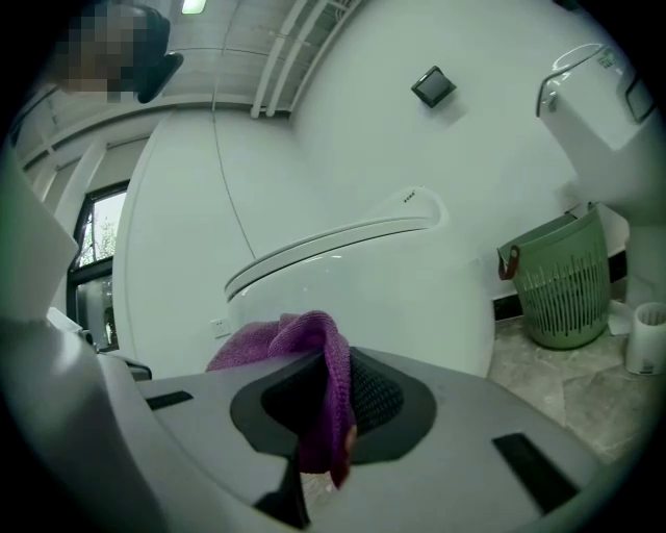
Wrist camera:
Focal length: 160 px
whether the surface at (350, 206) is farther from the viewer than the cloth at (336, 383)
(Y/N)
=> Y
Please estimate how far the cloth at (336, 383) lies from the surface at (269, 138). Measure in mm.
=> 2034 millimetres
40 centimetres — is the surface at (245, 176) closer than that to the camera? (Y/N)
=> N
